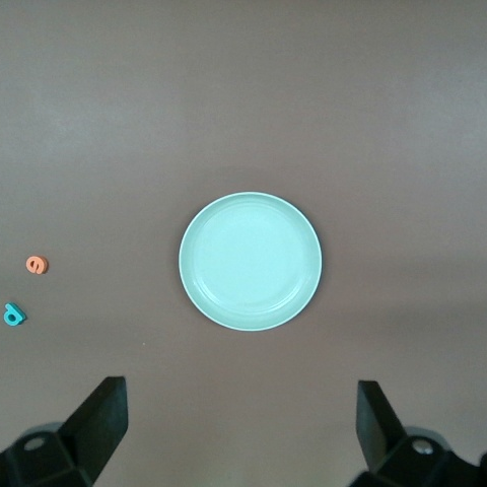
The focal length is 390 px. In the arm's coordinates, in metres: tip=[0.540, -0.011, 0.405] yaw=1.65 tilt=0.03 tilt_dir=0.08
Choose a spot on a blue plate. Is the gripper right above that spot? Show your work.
Blue plate: pixel (250, 254)
Where the gripper would land: (261, 245)
Offset right in the picture ≈ -0.016 m
Offset up in the picture ≈ -0.012 m
Picture right, in the arm's axes = (cos(yaw), sin(yaw)) = (cos(1.65), sin(1.65)) = (-0.079, 0.997)
Picture up, in the arm's axes = (-sin(yaw), cos(yaw)) = (-0.997, -0.079)
Move = offset right × picture right + offset up × picture up = -0.016 × (-0.079, 0.997) + (-0.012) × (-0.997, -0.079) = (0.013, -0.015) m
Goal = tip + move = (0.540, -0.011) + (0.013, -0.015) = (0.553, -0.026) m
Length of the move = √(0.013² + (-0.015)²) = 0.01985 m
Lined up (within 0.02 m)? 0.01985 < 0.02, so yes
